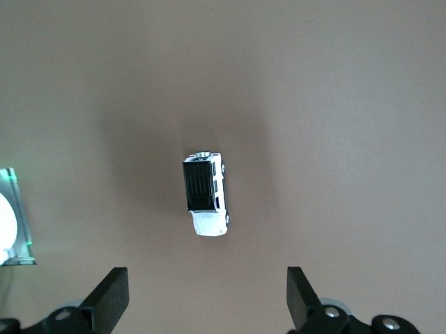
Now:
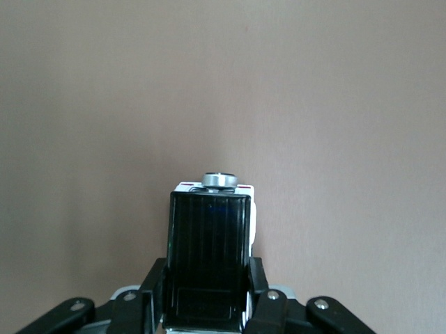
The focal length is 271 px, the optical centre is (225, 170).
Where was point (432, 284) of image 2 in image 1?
[313, 128]
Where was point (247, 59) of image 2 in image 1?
[211, 29]
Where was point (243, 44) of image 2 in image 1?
[208, 21]
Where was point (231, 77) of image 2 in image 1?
[205, 40]
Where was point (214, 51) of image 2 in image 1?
[195, 28]
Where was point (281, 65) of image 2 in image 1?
[228, 28]
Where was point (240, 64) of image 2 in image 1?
[208, 32]
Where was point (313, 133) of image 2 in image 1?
[249, 62]
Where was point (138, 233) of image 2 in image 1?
[177, 123]
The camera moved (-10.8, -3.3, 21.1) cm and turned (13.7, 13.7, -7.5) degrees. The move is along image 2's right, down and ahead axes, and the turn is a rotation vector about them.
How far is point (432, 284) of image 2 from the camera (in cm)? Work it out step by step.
Match in image 1: (313, 128)
Lens distortion: small
Without the rotation = (313, 128) rotated by (-13.7, -13.7, 7.5) degrees = (245, 201)
Disparity in x = 245 - 432 = -187 px
Pixels from centre = 245 - 225 = 20 px
Depth = (focal length * move right - pixels from centre * move ahead) / disparity = (271 * (-10.8) - 20 * 21.1) / (-187) = (-2926.8 - 422) / (-187) = -3348.8 / (-187) = 17.9 cm
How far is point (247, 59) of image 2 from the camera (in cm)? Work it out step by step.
Match in image 1: (211, 29)
Lens distortion: small
Without the rotation = (211, 29) rotated by (-13.7, -13.7, 7.5) degrees = (162, 96)
Disparity in x = 162 - 247 = -85 px
Pixels from centre = 162 - 225 = -63 px
Depth = (focal length * move right - pixels from centre * move ahead) / disparity = (271 * (-10.8) - (-63) * 21.1) / (-85) = (-2926.8 - (-1329.3)) / (-85) = -1597.5 / (-85) = 18.8 cm
